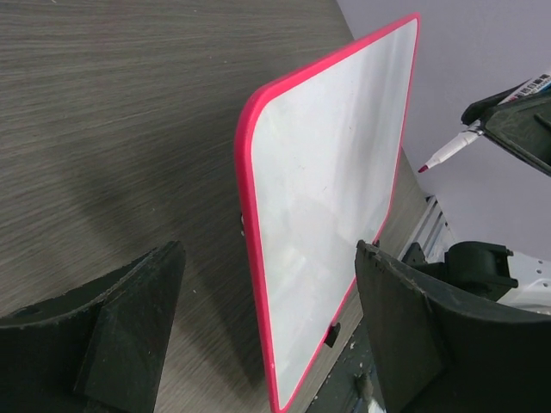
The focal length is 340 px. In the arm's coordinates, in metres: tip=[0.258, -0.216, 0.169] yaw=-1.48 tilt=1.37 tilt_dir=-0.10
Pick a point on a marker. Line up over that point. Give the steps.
Marker: pixel (536, 85)
Where the gripper would land: (131, 295)
Gap right in the picture ≈ 0.145 m
Gap up in the picture ≈ 0.118 m
Picture right, in the arm's axes = (cos(yaw), sin(yaw)) = (cos(-1.48), sin(-1.48)) = (0.091, -0.996)
Picture up, in the arm's axes = (-sin(yaw), cos(yaw)) = (0.996, 0.091)
Move = gap right * picture right + gap up * picture up = 0.145 * (0.091, -0.996) + 0.118 * (0.996, 0.091) = (0.131, -0.134) m
New position = tip + move = (0.258, -0.216) + (0.131, -0.134) = (0.389, -0.350) m
Length of the move = sqrt(0.131^2 + (-0.134)^2) = 0.187 m
Lined up before moving (within 0.02 m)? 0.187 >= 0.02, so no
